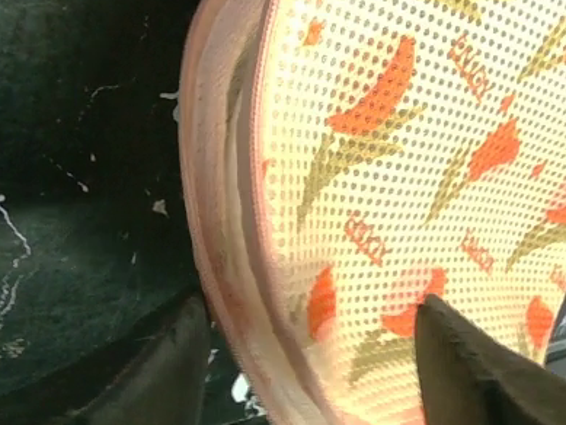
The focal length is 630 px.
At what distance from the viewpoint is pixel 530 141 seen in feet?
0.641

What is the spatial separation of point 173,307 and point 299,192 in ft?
0.120

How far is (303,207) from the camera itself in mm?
143

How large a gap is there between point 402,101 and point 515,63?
43 millimetres

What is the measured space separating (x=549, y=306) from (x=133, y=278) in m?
0.152

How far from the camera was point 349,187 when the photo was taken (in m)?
0.154

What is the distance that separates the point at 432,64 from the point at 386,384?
8.5 centimetres

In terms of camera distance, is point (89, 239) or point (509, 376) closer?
point (509, 376)

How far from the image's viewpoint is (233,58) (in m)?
0.131

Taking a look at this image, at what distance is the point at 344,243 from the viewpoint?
15.7cm

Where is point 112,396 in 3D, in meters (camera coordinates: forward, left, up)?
(0.085, 0.023, -0.025)

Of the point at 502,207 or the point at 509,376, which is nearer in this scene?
the point at 509,376

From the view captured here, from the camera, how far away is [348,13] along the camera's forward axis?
5.33 inches

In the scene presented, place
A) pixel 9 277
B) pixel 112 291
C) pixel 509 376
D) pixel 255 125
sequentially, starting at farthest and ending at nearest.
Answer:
pixel 112 291
pixel 9 277
pixel 255 125
pixel 509 376

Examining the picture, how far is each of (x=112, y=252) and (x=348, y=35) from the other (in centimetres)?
9.5

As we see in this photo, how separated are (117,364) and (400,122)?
0.094 meters

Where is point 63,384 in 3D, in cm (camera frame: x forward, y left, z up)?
(9.0, 3.1, -2.4)

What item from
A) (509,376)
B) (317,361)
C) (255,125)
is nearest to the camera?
(509,376)

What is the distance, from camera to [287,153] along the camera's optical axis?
0.135m

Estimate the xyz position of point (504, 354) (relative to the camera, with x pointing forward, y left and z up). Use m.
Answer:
(0.100, -0.036, -0.023)

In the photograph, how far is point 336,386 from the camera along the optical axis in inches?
6.03

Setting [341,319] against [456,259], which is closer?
[341,319]

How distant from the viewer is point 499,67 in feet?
0.561
